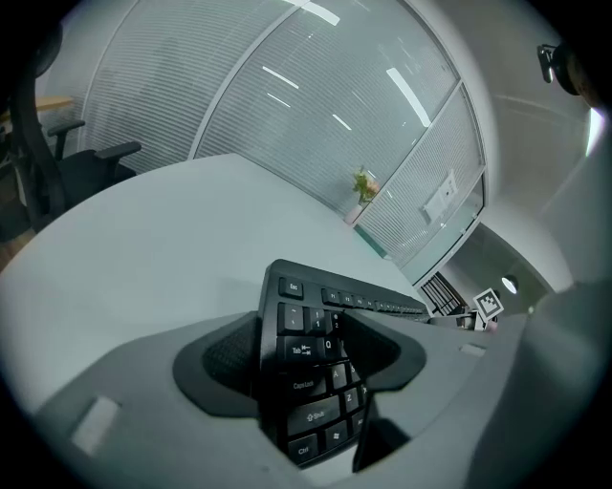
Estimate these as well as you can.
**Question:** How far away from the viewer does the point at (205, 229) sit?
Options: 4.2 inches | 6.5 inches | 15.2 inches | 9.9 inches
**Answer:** 6.5 inches

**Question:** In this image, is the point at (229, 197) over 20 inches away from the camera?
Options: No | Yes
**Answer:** No

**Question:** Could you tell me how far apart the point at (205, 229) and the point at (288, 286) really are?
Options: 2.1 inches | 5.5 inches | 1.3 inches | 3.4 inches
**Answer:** 5.5 inches

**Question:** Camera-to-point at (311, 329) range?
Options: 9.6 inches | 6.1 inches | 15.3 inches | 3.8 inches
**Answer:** 3.8 inches

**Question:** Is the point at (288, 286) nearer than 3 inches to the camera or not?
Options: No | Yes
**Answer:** No

